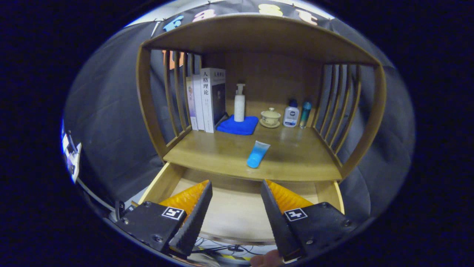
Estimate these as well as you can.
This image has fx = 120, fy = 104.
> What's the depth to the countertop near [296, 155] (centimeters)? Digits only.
31.6
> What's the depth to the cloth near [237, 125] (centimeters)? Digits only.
46.1
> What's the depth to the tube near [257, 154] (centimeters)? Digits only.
28.8
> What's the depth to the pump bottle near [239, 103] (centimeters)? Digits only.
47.5
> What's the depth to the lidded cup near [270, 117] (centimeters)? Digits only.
44.0
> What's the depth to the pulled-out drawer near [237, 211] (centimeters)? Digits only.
27.2
